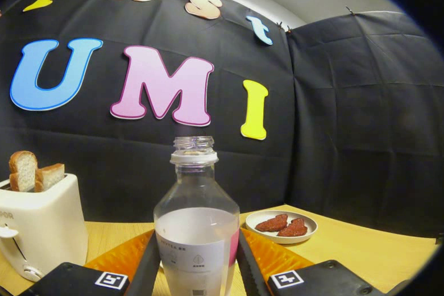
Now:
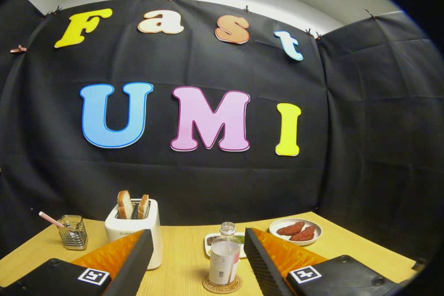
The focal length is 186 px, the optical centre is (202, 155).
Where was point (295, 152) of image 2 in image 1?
[262, 136]
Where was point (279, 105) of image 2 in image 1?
[246, 82]
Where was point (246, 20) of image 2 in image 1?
[220, 1]
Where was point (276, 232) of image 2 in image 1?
[256, 227]
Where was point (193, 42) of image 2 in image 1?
[160, 10]
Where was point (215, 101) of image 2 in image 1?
[173, 66]
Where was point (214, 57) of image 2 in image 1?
[179, 25]
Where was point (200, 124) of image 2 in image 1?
[151, 87]
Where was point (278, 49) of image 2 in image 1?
[249, 30]
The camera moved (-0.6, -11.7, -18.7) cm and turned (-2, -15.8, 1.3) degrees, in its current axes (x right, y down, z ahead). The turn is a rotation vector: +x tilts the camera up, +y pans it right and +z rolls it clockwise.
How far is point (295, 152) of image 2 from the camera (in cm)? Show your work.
In image 1: (262, 136)
Lens distortion: too large to triangulate
Depth by eye ≈ 89.4 cm
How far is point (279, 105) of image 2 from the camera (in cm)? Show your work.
In image 1: (246, 82)
Lens distortion: too large to triangulate
Depth by eye ≈ 85.5 cm
